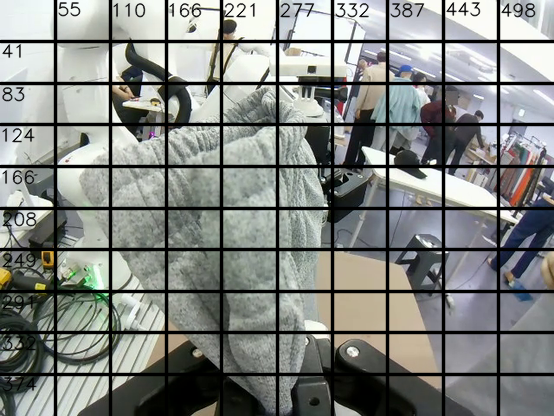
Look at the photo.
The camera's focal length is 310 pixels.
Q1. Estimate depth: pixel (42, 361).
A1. around 0.49 meters

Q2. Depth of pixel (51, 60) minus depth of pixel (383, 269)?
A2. around 1.29 meters

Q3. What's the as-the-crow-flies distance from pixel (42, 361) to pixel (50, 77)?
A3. around 2.96 meters

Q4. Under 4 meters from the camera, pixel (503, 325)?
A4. yes

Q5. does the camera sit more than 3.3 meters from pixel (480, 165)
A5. yes

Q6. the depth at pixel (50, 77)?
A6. around 2.26 meters

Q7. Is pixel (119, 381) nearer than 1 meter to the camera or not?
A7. yes

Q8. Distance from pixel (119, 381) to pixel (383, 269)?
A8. around 0.75 meters

